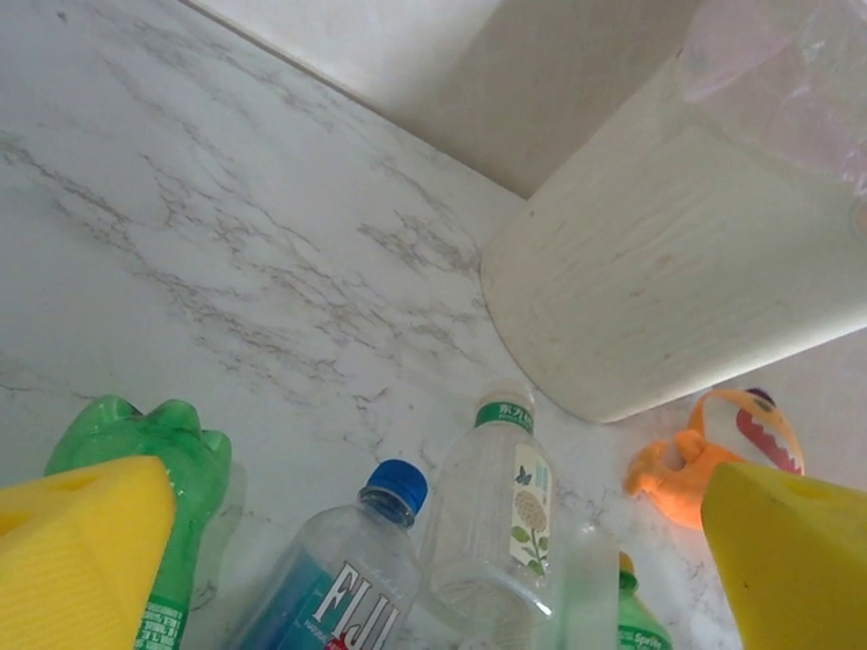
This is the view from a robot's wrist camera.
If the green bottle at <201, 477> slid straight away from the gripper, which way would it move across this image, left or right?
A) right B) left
B
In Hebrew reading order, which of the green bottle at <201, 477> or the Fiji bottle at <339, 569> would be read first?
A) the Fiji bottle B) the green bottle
A
